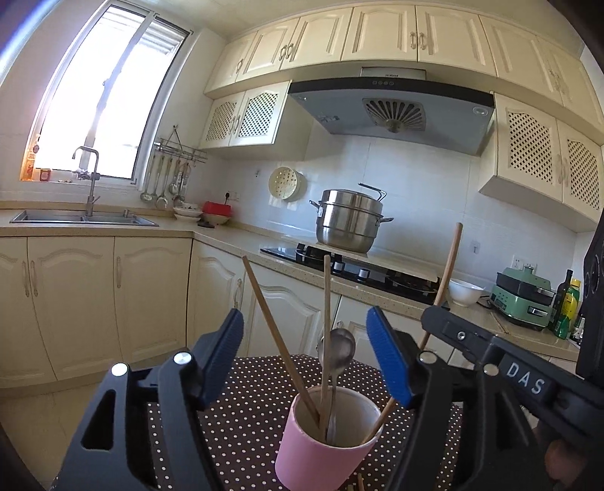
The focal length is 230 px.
Of the dotted tablecloth near (245, 396) and the metal spoon near (337, 349), which is a longer way from the camera? Answer in a sentence.
Comparing the dotted tablecloth near (245, 396) with the metal spoon near (337, 349), the object at greater depth is the dotted tablecloth.
So how far away from us is the spot at pixel (160, 87) in this picture, in cm? Round it. Answer in a sentence.
Looking through the camera, the spot at pixel (160, 87) is about 113cm away.
Camera-to-pink cup near (326, 438) range, in cm? Round it. Answer in a sentence.
From where the picture was taken, the pink cup near (326, 438) is about 17cm away.
Please tell me the depth of the spot at pixel (432, 361) as seen from the camera. Report lengths in cm. Round it. Answer in a sentence.
From the look of it, the spot at pixel (432, 361) is 7cm from the camera.
Compute the depth difference, the spot at pixel (164, 331) minus the spot at pixel (133, 258). Report lengths in cm. Round it. Answer in a sentence.
The spot at pixel (164, 331) is more remote from the camera than the spot at pixel (133, 258) by 22cm.
How much distance separates the camera from the spot at pixel (341, 366), in cm? Round it. Answer in a sentence.
From where the picture was taken, the spot at pixel (341, 366) is about 20cm away.
Work out how far the pink cup near (326, 438) is from the spot at pixel (160, 87). Report lengths in cm. Round it. Answer in a sentence.
The estimated distance from the spot at pixel (160, 87) to the pink cup near (326, 438) is 199cm.
Judge whether the spot at pixel (212, 150) lies more than 80cm away from the camera.
yes
